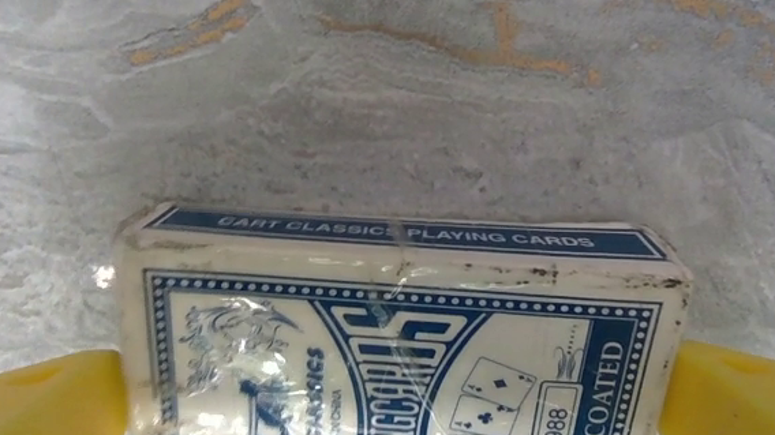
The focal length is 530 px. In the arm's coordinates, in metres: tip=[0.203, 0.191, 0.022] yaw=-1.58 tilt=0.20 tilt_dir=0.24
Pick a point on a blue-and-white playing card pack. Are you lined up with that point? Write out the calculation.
Blue-and-white playing card pack: at (408, 375)
Spot straight below the gripper: (388, 371)
Offset right in the image ≈ 0.003 m
Offset up in the image ≈ 0.003 m
Image right, in the arm's axes = (cos(yaw), sin(yaw)) = (cos(-1.58), sin(-1.58)) = (-0.009, -1.000)
Image up, in the arm's axes = (-sin(yaw), cos(yaw)) = (1.000, -0.009)
Move = offset right · image right + offset up · image up = 0.003 · (-0.009, -1.000) + 0.003 · (1.000, -0.009) = (0.003, -0.003) m
New position = tip + move = (0.203, 0.191) + (0.003, -0.003) = (0.206, 0.188) m
Length of the move = √(0.003² + (-0.003)²) = 0.004 m
Lined up (within 0.02 m)? 0.004 < 0.02, so yes
